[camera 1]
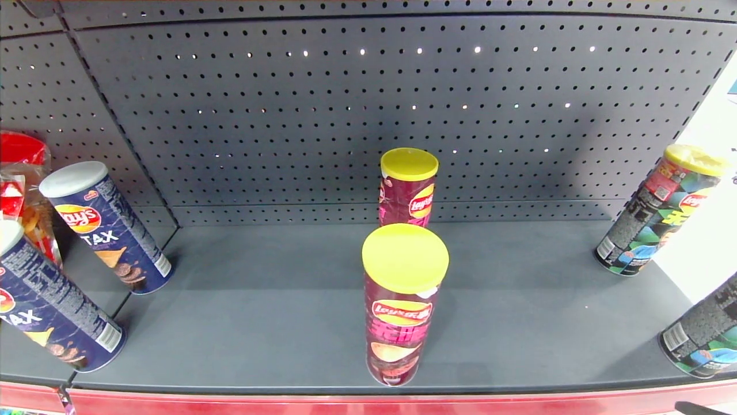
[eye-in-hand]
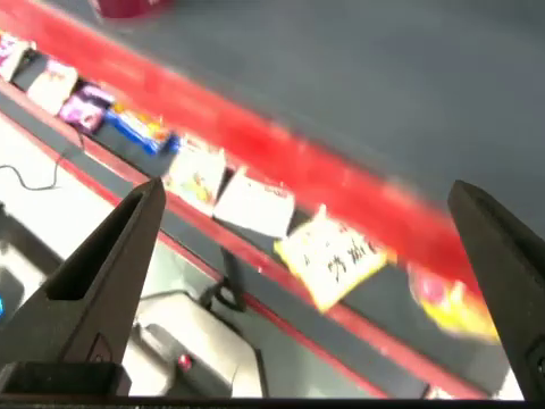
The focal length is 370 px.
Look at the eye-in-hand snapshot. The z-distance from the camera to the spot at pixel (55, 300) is 7.9 cm.
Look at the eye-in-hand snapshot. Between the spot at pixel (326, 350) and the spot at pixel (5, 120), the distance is 158.0 cm.
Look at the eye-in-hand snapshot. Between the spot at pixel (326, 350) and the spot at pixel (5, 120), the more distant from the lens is the spot at pixel (5, 120).
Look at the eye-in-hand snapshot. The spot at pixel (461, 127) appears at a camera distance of 20.5 cm.
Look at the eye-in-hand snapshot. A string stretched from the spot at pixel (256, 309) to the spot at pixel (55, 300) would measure 102.5 cm.
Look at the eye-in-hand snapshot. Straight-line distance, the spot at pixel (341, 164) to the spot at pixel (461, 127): 7.0 cm.
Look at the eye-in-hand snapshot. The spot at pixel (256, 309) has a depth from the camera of 106.4 cm.
